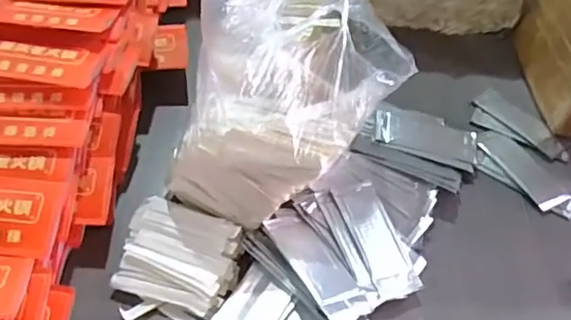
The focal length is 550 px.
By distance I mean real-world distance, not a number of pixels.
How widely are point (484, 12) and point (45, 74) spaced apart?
577 millimetres

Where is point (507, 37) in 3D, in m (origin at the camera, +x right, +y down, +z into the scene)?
(0.327, -0.179, 0.821)

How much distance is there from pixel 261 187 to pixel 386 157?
16.6 cm

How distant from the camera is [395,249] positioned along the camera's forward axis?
1.725 feet

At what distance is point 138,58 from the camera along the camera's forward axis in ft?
1.910

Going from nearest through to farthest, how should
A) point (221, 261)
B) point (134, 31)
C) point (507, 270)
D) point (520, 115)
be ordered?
1. point (221, 261)
2. point (507, 270)
3. point (134, 31)
4. point (520, 115)

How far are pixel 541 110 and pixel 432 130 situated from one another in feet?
0.555

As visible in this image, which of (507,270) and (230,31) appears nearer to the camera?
(230,31)

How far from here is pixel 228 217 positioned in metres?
0.514

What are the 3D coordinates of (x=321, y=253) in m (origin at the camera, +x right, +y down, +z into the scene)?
(0.033, 0.087, 0.501)

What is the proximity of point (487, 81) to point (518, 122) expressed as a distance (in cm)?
9.3

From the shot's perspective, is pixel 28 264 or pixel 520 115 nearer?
pixel 28 264

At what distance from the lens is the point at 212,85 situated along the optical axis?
0.481 metres

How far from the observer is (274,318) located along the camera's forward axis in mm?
467

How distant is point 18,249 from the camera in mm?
451

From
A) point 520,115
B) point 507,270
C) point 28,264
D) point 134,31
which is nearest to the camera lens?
point 28,264

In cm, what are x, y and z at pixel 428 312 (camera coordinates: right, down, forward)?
(13.4, 14.3, 50.4)

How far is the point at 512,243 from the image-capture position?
56.5 cm

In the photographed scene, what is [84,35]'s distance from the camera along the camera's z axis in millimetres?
543

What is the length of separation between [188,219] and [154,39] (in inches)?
9.45

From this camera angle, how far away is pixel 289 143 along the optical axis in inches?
18.28

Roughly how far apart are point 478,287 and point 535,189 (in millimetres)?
159
